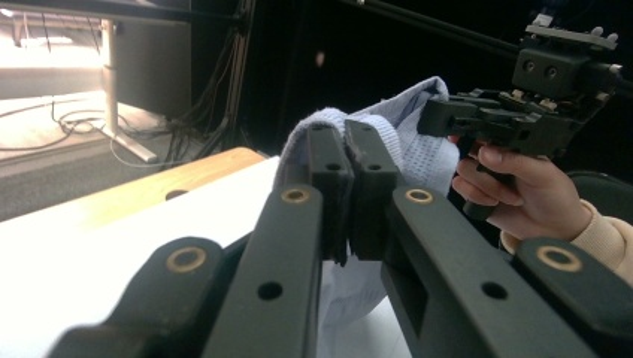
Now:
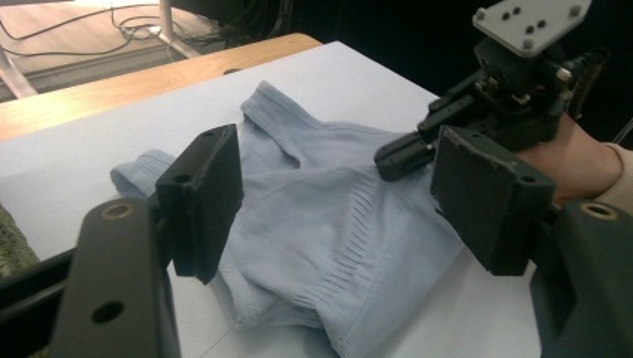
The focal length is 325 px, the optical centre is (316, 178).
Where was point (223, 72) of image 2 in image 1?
[165, 195]
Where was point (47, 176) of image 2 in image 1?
out of view
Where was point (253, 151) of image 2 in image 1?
hidden
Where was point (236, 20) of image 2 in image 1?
[184, 115]
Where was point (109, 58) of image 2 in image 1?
[44, 153]
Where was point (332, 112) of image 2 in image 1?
hidden
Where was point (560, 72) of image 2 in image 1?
moved
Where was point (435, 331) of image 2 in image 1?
out of view
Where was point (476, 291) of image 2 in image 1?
out of view
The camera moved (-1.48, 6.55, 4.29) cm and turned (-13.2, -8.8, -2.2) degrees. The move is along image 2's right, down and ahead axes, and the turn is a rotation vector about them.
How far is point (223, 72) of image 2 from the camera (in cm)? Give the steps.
Same point in image 1: (165, 195)
Lens distortion: small
Without the rotation = (165, 195) rotated by (13.2, 8.8, 2.2) degrees = (221, 116)
Disparity in y = 116 − 72 = 44 px
Pixels from centre = 116 − 178 = -62 px
Depth = (focal length × move down − pixels from centre × move ahead) / disparity = (325 × 6.55 − (-62) × 4.29) / 44 = (2128.75 − (-265.98)) / 44 = 2394.73 / 44 = 54.4 cm
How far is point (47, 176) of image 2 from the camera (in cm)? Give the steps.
Same point in image 1: out of view, so can't triangulate
Estimated depth ≈ 30.1 cm
